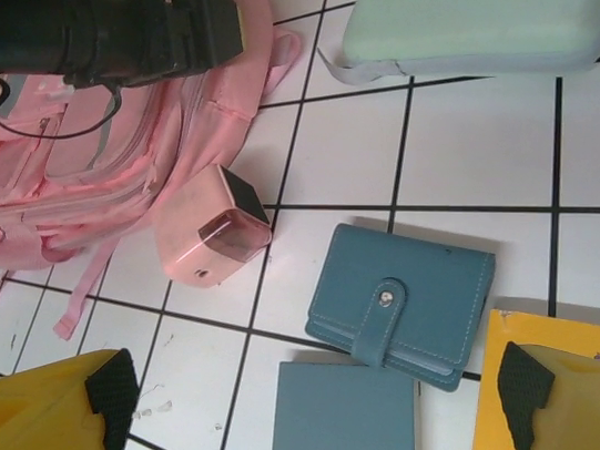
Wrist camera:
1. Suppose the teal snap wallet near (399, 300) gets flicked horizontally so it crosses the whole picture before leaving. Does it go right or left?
Left
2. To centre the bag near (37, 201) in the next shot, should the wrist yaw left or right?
Left
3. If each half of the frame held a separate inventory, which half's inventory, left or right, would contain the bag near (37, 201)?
Left
